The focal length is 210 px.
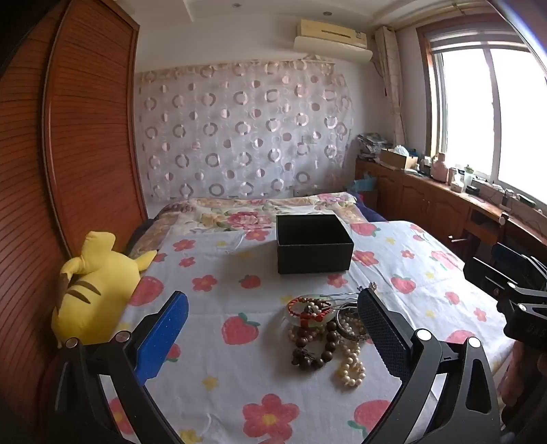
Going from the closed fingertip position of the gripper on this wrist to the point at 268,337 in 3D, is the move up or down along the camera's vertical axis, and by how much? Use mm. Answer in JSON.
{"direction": "down", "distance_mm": 98}

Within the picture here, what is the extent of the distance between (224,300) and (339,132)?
2.264 m

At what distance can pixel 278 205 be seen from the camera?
1449mm

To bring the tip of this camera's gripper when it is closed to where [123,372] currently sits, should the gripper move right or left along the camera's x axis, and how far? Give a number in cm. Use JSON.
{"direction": "left", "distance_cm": 4.7}

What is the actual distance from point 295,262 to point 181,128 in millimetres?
2067

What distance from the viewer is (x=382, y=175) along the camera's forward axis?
1.812 meters

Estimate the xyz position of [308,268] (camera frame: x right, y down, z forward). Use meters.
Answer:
(0.060, 0.062, 0.349)

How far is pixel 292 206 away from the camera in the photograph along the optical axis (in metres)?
1.419

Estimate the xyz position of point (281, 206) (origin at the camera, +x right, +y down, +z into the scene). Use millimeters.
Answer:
(59, -175, 1421)

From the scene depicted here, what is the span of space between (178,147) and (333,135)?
1641mm

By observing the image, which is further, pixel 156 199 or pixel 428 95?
pixel 156 199

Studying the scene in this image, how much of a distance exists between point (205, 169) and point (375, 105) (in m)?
2.103

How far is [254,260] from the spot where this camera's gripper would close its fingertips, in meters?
0.269

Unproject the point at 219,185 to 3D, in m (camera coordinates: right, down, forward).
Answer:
(-0.563, -0.491, 2.144)

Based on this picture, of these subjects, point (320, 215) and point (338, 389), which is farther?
point (320, 215)

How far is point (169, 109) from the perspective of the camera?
1.680m

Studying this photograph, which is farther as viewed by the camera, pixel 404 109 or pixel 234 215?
pixel 404 109

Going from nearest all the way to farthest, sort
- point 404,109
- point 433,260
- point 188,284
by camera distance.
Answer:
1. point 188,284
2. point 433,260
3. point 404,109

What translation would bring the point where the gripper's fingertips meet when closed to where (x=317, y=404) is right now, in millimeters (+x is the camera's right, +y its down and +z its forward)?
(45, 139, 26)

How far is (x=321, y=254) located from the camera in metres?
0.335

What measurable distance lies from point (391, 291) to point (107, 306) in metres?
0.670

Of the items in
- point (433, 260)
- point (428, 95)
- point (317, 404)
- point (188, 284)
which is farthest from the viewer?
point (428, 95)

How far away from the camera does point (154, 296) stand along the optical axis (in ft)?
0.979

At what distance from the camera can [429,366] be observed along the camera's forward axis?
43 mm

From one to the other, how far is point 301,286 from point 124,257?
1.996 feet

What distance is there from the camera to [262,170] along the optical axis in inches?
84.64

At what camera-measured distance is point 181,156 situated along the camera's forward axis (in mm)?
1932
